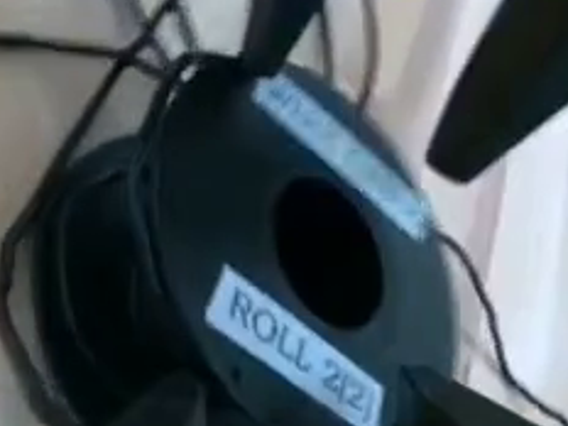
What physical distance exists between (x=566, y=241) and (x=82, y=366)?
0.825ft

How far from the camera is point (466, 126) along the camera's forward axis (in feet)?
0.442

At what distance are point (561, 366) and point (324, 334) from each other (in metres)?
0.200

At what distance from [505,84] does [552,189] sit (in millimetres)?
210

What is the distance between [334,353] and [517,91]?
51 mm

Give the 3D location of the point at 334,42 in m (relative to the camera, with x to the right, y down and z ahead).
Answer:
(0.013, -0.047, 0.226)

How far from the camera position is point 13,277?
0.125m

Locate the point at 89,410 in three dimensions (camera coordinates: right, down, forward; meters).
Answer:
(-0.032, 0.032, 0.124)

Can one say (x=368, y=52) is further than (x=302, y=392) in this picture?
Yes

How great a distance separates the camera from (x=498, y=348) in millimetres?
252

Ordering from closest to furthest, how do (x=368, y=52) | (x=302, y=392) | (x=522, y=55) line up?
(x=302, y=392)
(x=522, y=55)
(x=368, y=52)

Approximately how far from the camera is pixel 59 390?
0.124m

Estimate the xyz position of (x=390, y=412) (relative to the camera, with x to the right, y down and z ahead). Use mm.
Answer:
(17, 32, 125)

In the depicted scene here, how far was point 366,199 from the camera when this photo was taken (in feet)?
0.452

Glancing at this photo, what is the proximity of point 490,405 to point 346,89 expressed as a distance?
0.146m

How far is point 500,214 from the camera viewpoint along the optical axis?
0.927ft

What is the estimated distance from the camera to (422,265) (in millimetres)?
144

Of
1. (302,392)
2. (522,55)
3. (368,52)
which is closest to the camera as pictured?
(302,392)

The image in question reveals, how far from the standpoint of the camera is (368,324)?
5.04 inches

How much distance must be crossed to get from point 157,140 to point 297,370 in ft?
0.125

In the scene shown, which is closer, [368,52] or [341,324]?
[341,324]

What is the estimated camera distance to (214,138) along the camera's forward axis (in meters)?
0.116
